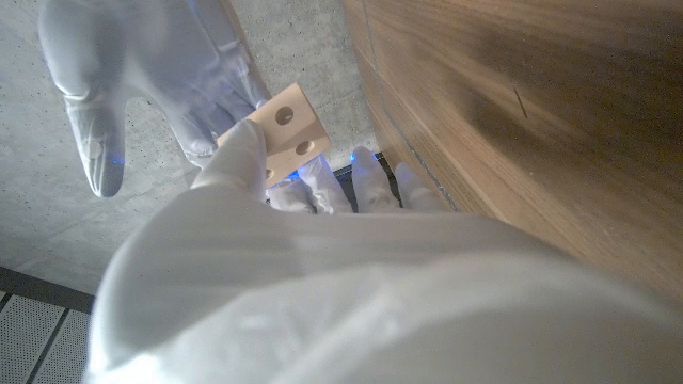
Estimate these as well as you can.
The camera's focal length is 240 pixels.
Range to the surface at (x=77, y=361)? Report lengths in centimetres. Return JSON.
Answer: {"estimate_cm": 103.5}
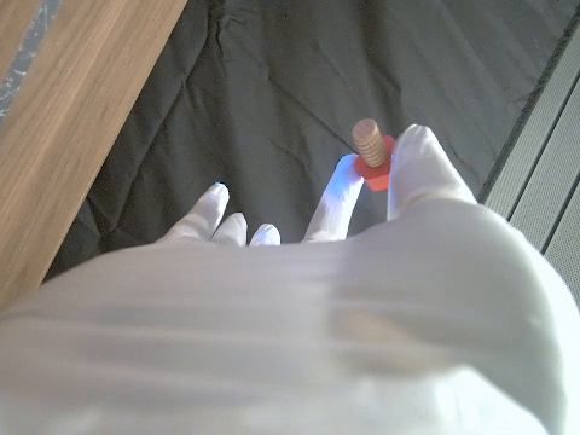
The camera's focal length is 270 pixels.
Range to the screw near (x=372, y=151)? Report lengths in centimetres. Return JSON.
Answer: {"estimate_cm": 13.3}
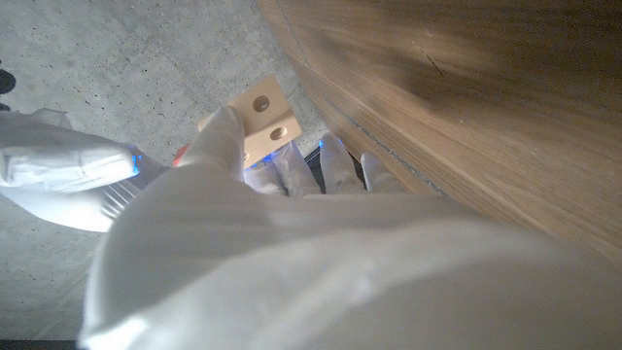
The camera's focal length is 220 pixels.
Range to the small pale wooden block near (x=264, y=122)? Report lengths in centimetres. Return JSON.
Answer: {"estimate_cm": 13.6}
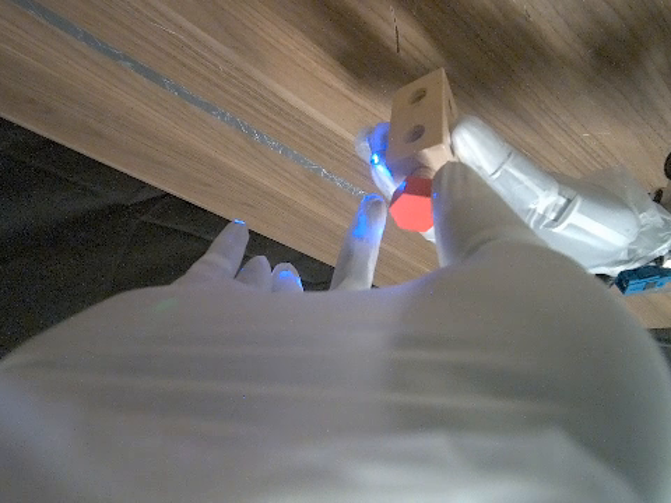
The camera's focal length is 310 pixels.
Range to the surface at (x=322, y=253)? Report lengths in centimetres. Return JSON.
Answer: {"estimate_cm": 69.3}
